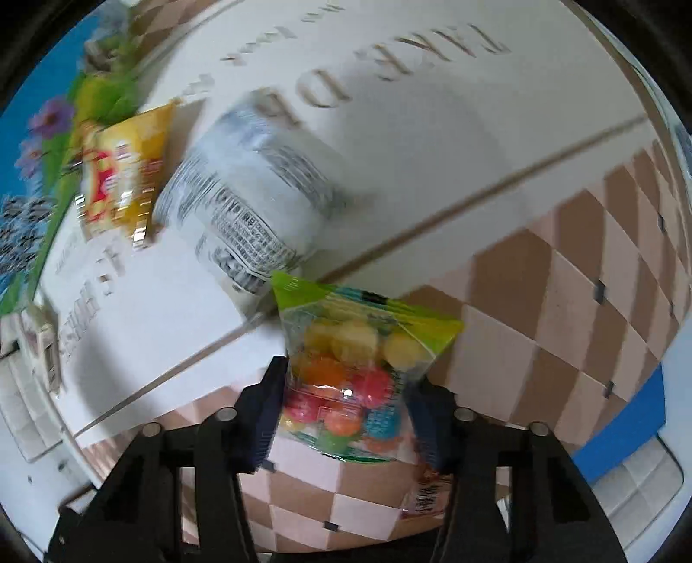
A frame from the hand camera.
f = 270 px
The scene depth at the point at x=459, y=363 is 5 inches.
Looking through the camera, the point at x=417, y=145 is about 5 inches away.
The camera is separated from the point at x=469, y=124 by 5 inches.
In camera coordinates, the point at x=342, y=350 has a depth of 4 inches.
The real-world distance between the point at x=342, y=380 and the point at x=171, y=441 is approximately 3 inches.
Of the two, the point at x=342, y=380 and the point at x=171, y=441, the one nearest the camera is the point at x=171, y=441.
Judging by eye, the point at x=156, y=315 is 6 inches from the camera.
In the real scene, the point at x=342, y=350 and the point at x=469, y=124 are separated by 5 inches, point to point.
